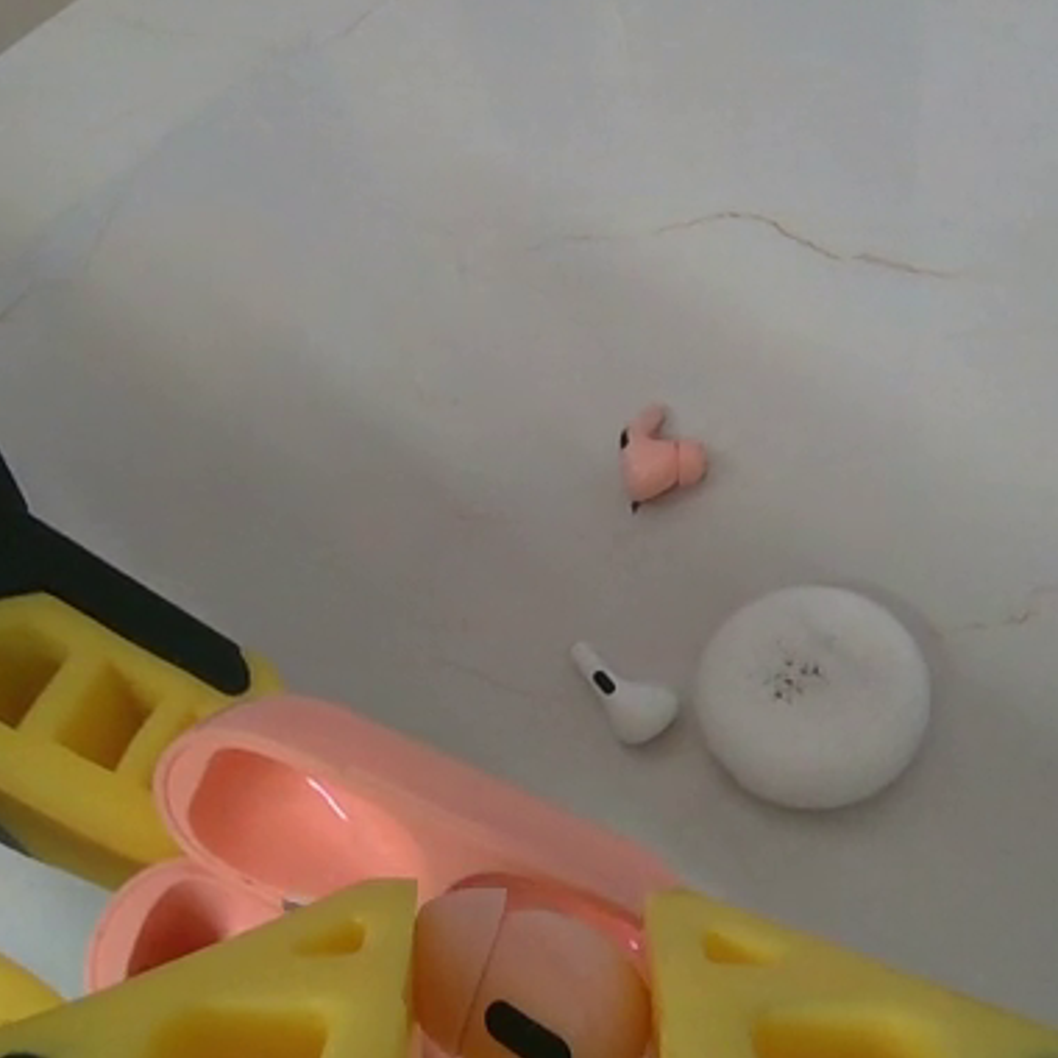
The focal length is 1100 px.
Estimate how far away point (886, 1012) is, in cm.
7.0
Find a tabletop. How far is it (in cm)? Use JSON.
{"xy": [1031, 218], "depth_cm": 30.4}
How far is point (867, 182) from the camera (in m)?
0.329
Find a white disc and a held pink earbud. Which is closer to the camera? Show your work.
White disc: at (817, 691), depth ≈ 22.7 cm
Held pink earbud: at (524, 1012), depth ≈ 8.3 cm
Comparison: 8.3 < 22.7
Closer to the camera: held pink earbud
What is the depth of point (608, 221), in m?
0.353
